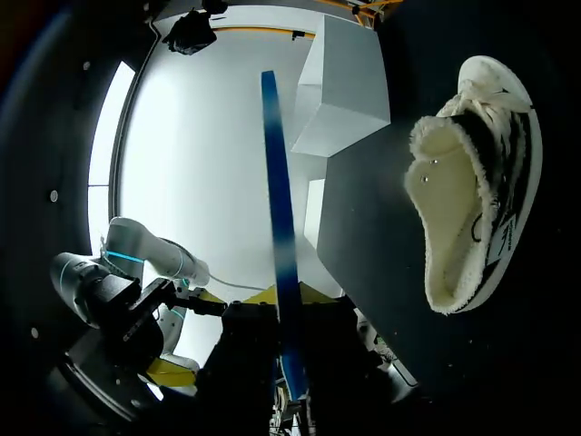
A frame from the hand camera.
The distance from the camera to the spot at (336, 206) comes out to 2 feet.
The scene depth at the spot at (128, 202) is 4 feet.
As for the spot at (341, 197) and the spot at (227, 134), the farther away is the spot at (227, 134).
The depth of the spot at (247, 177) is 5 feet.
